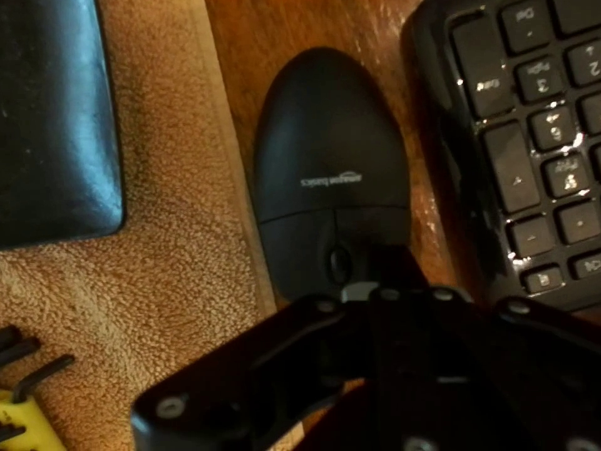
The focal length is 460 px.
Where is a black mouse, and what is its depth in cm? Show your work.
Position in the image: (332, 156)
Edges: (306, 51), (347, 283)
Size in the image = √((347 - 306)² + (283 - 51)²) = 236 px
Physical size ≈ 9.3 cm
Distance = focal length × physical size / size in the image = 460 × 9.3 / 236 = 18.1 cm
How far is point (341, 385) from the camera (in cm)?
12.5
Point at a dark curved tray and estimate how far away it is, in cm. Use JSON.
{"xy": [6, 125], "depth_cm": 18.0}
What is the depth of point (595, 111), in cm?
17.1
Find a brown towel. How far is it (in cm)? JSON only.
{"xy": [169, 219], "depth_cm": 19.8}
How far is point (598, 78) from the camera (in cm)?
16.9
